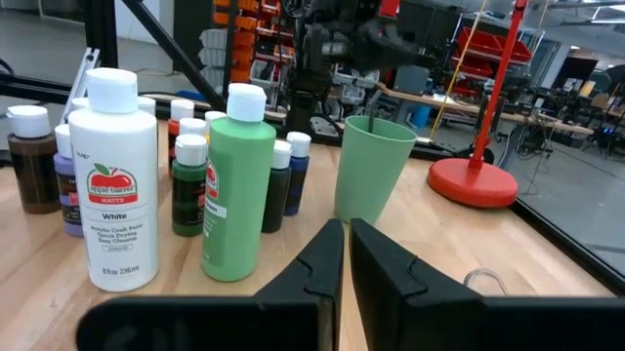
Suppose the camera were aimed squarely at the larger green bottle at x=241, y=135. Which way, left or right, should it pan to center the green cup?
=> Right.
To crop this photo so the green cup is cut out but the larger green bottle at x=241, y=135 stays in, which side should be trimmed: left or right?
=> Right.
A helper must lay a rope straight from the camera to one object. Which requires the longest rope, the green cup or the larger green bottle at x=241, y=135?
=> The green cup.
